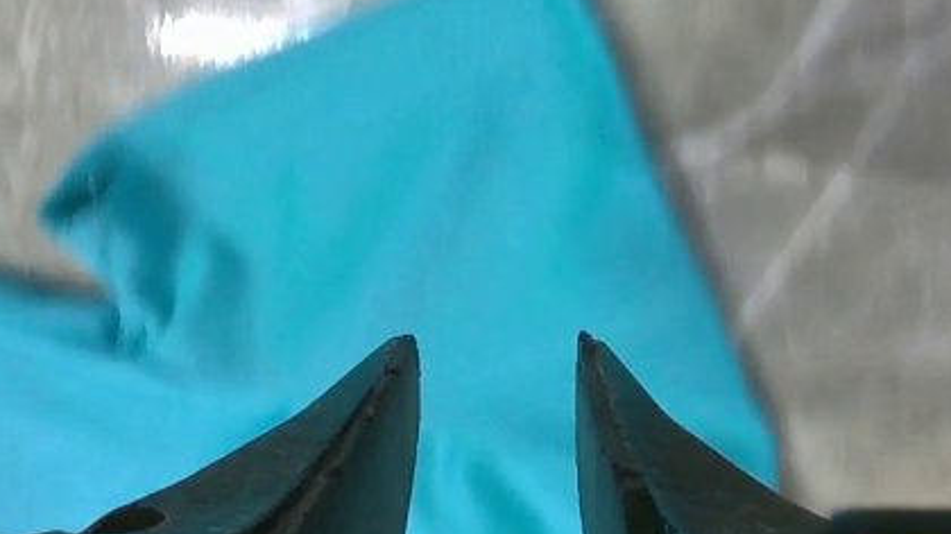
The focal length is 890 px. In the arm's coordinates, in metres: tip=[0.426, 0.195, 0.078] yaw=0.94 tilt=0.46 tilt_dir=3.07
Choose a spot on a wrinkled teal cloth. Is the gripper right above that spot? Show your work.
Wrinkled teal cloth: pixel (429, 173)
Spot straight below the gripper: (571, 209)
Gap right in the picture ≈ -0.033 m
Gap up in the picture ≈ 0.006 m
Picture right, in the arm's axes = (cos(yaw), sin(yaw)) = (cos(0.94), sin(0.94)) = (0.590, 0.808)
Picture up, in the arm's axes = (-sin(yaw), cos(yaw)) = (-0.808, 0.590)
Move = gap right × picture right + gap up × picture up = -0.033 × (0.590, 0.808) + 0.006 × (-0.808, 0.590) = (-0.024, -0.023) m
New position = tip + move = (0.426, 0.195) + (-0.024, -0.023) = (0.402, 0.172) m
Distance to move = √((-0.024)² + (-0.023)²) = 0.033 m
Lined up (within 0.02 m)? 0.033 ≥ 0.02, so no
